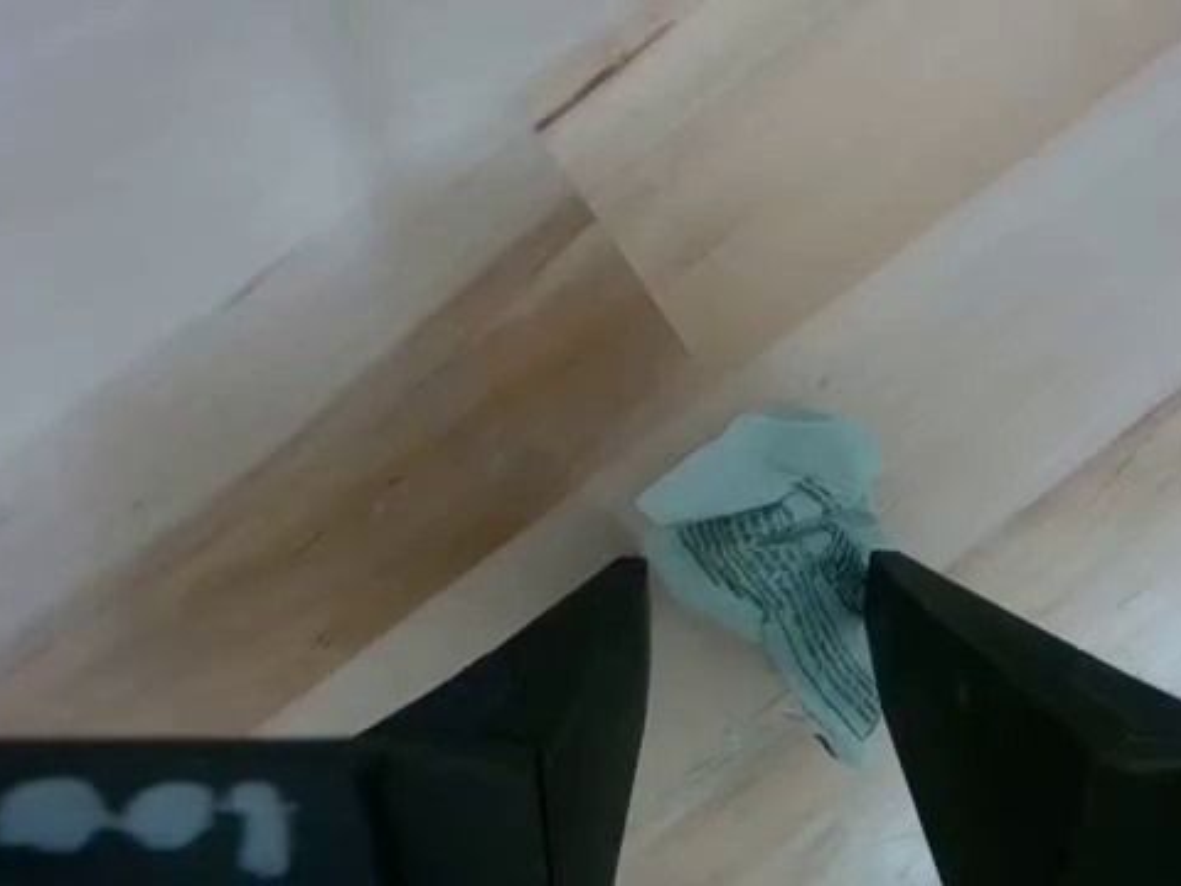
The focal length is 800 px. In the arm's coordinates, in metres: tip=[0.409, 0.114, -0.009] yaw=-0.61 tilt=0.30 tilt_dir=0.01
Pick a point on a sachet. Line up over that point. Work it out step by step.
Sachet: at (773, 564)
Going straight down, the gripper lands at: (764, 591)
Offset right in the image ≈ 0.000 m
Offset up in the image ≈ 0.006 m
Image right, in the arm's axes = (cos(yaw), sin(yaw)) = (cos(-0.61), sin(-0.61)) = (0.820, -0.573)
Image up, in the arm's axes = (-sin(yaw), cos(yaw)) = (0.573, 0.820)
Move = offset right × image right + offset up × image up = 0.000 × (0.820, -0.573) + 0.006 × (0.573, 0.820) = (0.003, 0.005) m
Target = tip + move = (0.409, 0.114) + (0.003, 0.005) = (0.412, 0.119) m
Length of the move = √(0.003² + 0.005²) = 0.006 m
Lined up before moving (within 0.02 m)? 0.006 < 0.02, so yes
